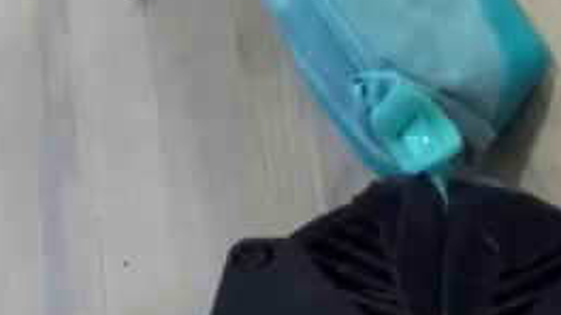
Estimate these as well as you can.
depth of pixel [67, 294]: 35 centimetres
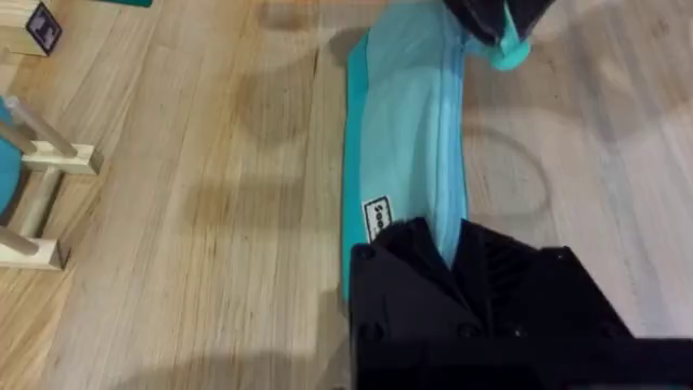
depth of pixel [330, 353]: 24 centimetres
